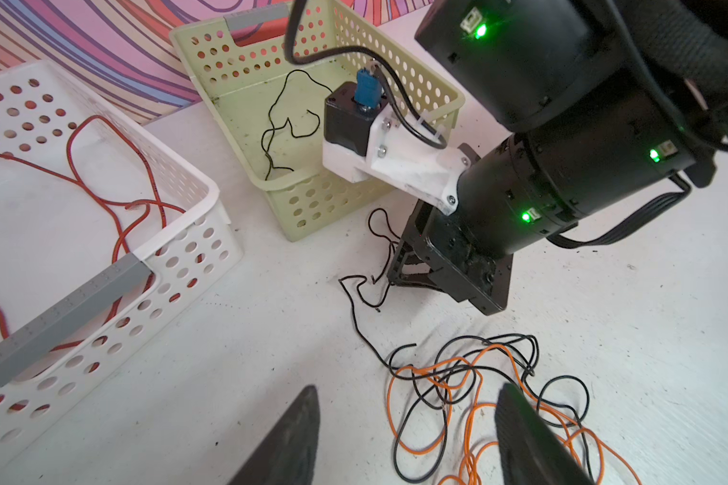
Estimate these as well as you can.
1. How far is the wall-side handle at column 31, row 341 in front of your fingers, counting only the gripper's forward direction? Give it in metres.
0.065 m.
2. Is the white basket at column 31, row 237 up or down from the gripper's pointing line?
Down.
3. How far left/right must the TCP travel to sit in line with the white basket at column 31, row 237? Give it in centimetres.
Left 34.4 cm.
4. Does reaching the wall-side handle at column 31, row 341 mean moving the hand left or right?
Left.
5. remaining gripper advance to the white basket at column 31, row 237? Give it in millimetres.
200 mm.
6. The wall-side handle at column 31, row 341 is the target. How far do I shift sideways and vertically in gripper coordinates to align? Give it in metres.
Left 0.196 m, then down 0.040 m.
